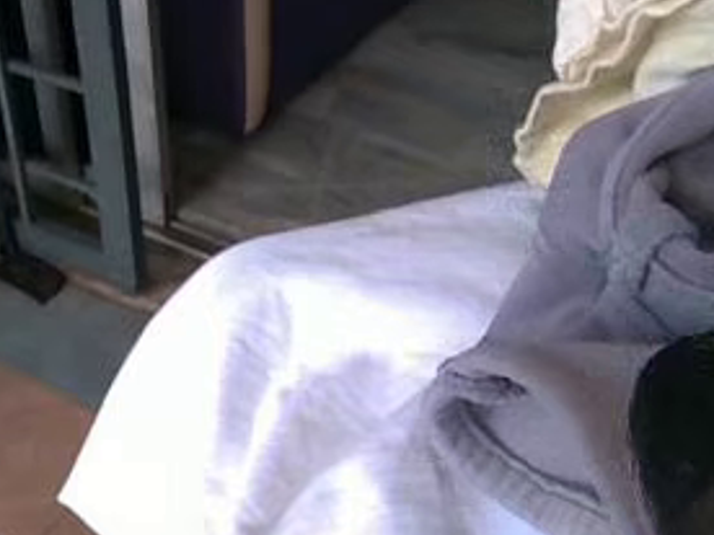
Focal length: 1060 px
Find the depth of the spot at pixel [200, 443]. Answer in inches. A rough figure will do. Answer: Roughly 13 in from the viewpoint.
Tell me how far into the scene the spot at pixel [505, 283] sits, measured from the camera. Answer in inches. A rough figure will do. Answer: 12 in from the camera.
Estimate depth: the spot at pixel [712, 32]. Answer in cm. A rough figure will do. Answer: Somewhere near 24 cm.
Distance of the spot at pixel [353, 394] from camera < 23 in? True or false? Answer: True.
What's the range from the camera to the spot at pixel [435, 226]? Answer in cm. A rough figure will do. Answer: It's 35 cm away.
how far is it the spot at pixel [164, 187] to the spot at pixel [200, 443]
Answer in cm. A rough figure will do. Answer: 97 cm
